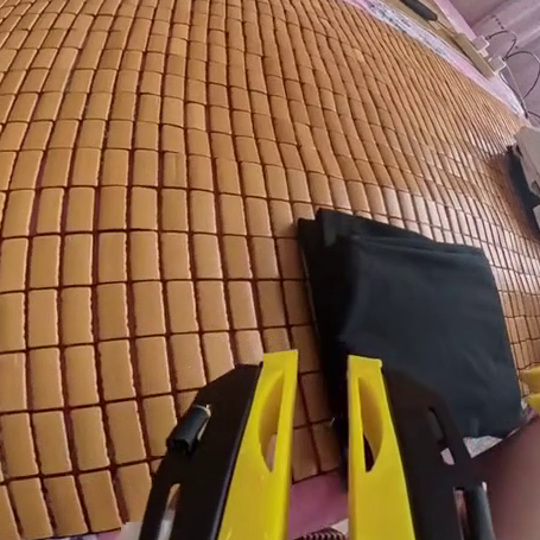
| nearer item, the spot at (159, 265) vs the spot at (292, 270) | spot at (159, 265) |
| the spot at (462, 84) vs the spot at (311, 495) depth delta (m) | 0.497 |
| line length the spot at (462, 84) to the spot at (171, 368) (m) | 0.922 |
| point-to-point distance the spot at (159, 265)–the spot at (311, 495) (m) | 0.215 |
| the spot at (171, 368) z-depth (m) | 0.221 |
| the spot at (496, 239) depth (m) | 0.483 |
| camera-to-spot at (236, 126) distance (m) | 0.343 |
